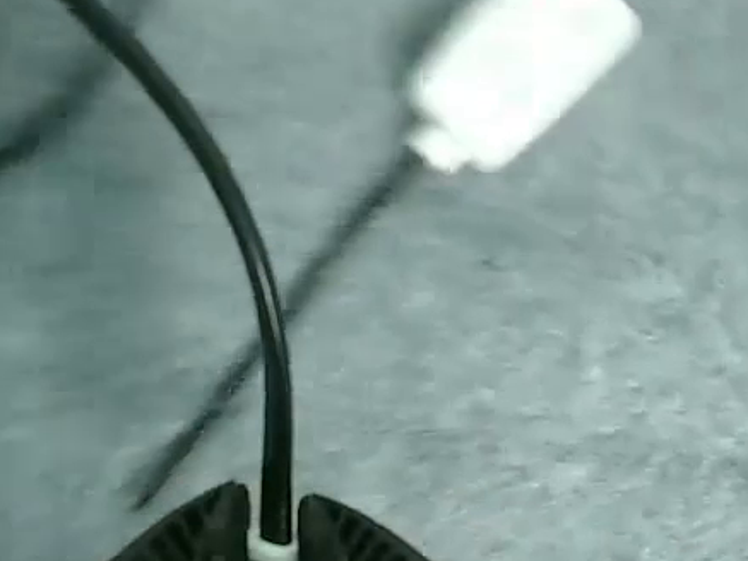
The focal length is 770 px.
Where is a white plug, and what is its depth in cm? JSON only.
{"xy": [543, 29], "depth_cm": 18.0}
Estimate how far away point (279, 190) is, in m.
0.207
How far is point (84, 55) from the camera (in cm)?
20.4
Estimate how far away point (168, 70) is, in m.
0.204
